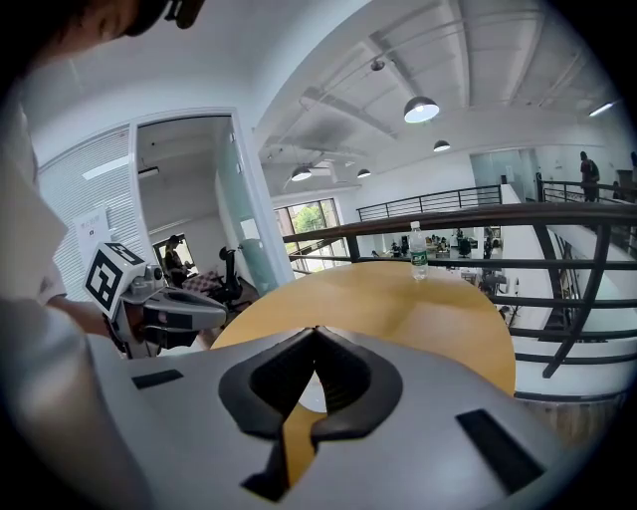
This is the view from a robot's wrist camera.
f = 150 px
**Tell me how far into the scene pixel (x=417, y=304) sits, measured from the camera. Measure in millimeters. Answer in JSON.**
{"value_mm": 419}

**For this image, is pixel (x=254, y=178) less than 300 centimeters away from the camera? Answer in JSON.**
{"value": true}

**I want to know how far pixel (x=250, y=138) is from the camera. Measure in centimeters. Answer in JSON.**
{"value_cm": 117.0}

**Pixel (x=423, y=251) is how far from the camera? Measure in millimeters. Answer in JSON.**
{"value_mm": 502}

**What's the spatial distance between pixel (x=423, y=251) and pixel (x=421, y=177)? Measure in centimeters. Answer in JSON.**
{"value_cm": 581.1}

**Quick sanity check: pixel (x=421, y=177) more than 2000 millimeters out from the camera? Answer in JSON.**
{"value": true}

